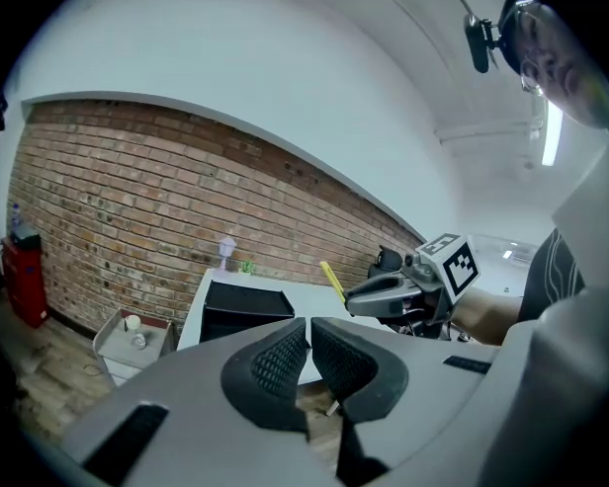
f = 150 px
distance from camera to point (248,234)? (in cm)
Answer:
The depth is 72.7 centimetres.
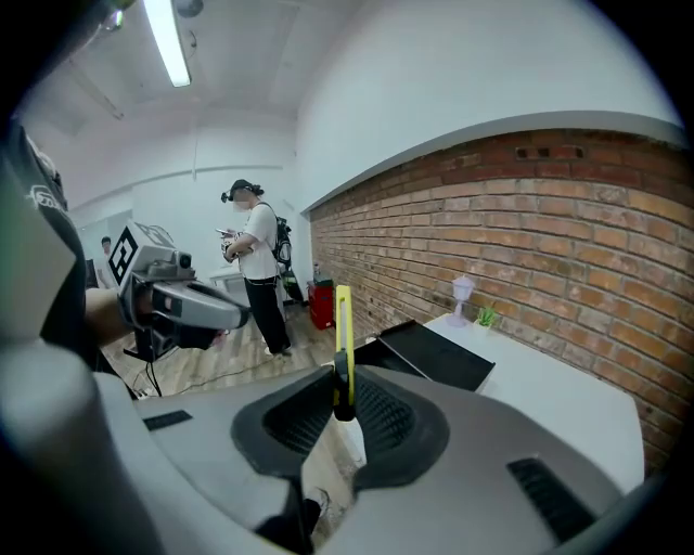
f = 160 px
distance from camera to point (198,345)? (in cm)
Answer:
The depth is 15.3 centimetres.
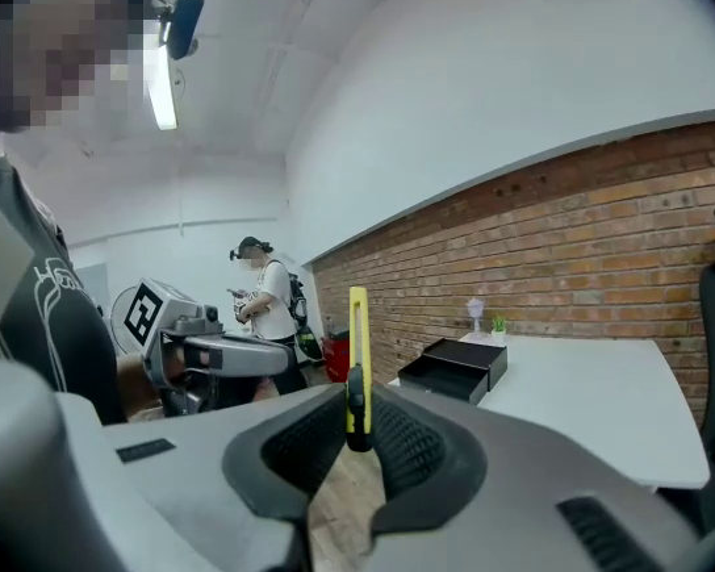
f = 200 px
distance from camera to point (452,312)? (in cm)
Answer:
The depth is 98.5 centimetres.
